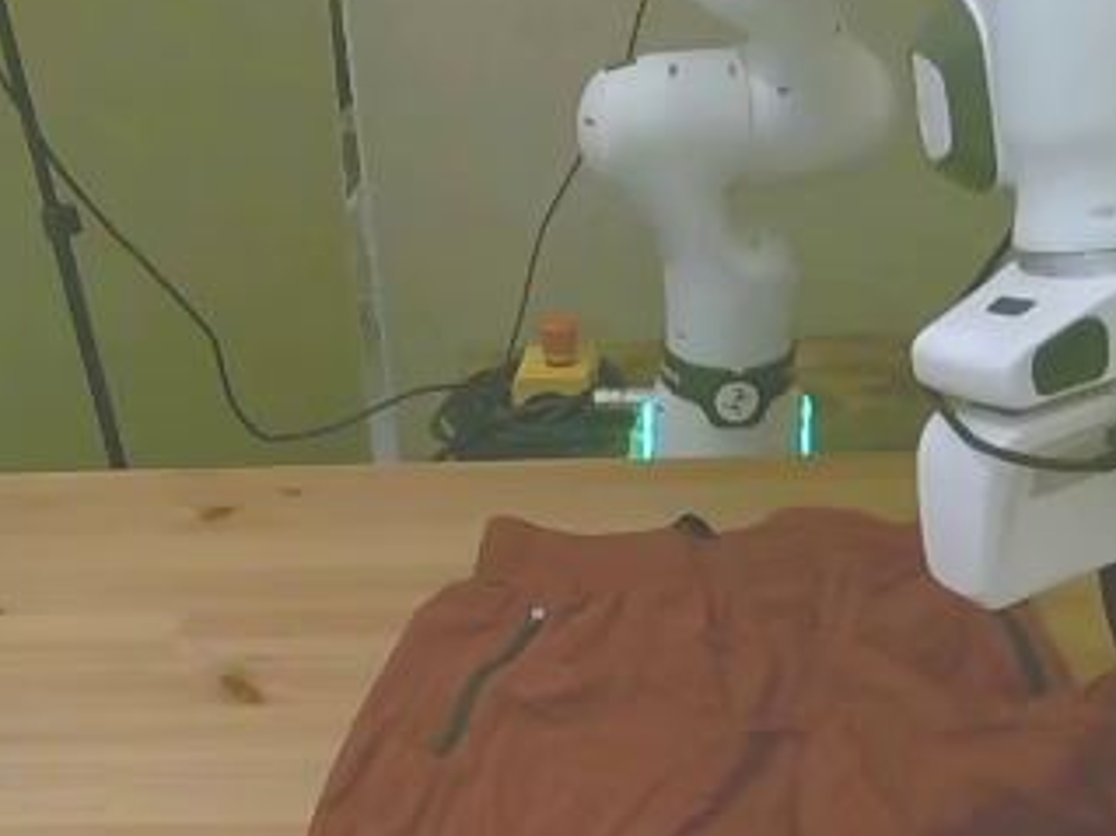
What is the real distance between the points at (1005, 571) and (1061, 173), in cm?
14.6
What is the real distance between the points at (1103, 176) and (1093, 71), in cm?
3.6
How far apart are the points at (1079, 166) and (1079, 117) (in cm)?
1.8
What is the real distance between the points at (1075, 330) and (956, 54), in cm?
12.6
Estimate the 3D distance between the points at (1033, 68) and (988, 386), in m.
0.111
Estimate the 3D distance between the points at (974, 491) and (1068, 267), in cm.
8.7
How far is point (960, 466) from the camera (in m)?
0.511
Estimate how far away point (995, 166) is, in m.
0.540
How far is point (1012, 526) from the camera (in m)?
0.517
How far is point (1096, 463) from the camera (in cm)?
52.5
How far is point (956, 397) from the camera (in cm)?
51.2
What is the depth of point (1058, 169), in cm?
49.1
